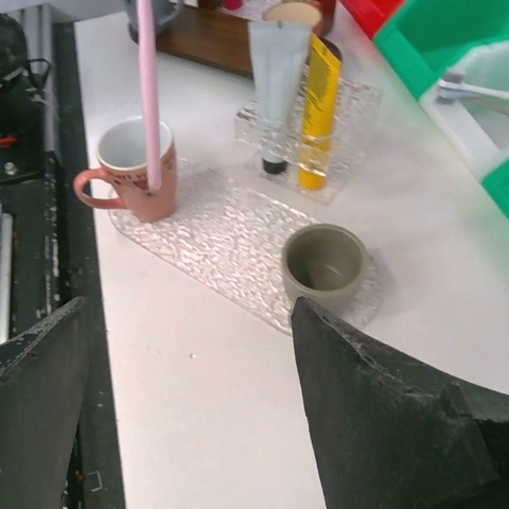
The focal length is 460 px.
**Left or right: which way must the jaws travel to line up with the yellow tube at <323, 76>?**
Right

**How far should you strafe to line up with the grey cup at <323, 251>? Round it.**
Right: 11 centimetres

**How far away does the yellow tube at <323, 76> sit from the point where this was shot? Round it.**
36 centimetres

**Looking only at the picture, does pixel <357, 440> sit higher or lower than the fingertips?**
Lower

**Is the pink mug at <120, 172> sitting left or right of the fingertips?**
Left

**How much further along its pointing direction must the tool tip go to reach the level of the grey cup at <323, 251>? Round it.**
16 centimetres

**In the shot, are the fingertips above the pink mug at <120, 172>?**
No

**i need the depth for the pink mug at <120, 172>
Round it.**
39 centimetres

